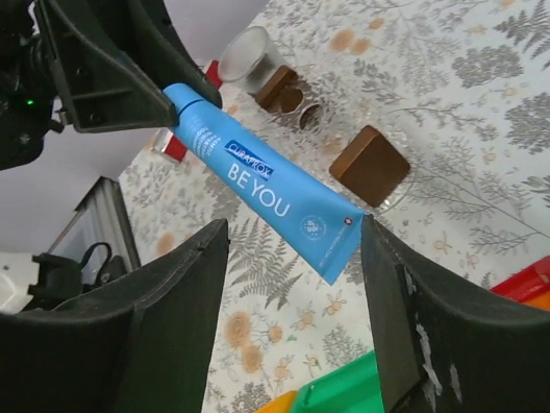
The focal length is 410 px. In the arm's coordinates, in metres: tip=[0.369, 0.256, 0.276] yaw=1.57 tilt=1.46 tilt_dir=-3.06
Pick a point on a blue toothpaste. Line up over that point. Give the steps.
Blue toothpaste: pixel (308, 214)
Spot straight below the gripper: (479, 341)
Error right in the image ~ -0.021 m
Error up in the image ~ 0.029 m
Image right, in the arm's axes = (cos(yaw), sin(yaw)) = (cos(1.57), sin(1.57)) = (0.001, 1.000)
Image up, in the arm's axes = (-sin(yaw), cos(yaw)) = (-1.000, 0.001)
Move = error right * image right + error up * image up = -0.021 * (0.001, 1.000) + 0.029 * (-1.000, 0.001) = (-0.029, -0.021) m
New position = tip + move = (0.369, 0.256) + (-0.029, -0.021) = (0.340, 0.235) m
Length of the move = sqrt((-0.029)**2 + (-0.021)**2) = 0.036 m
Lined up before the move (within 0.02 m)? 0.036 >= 0.02, so no
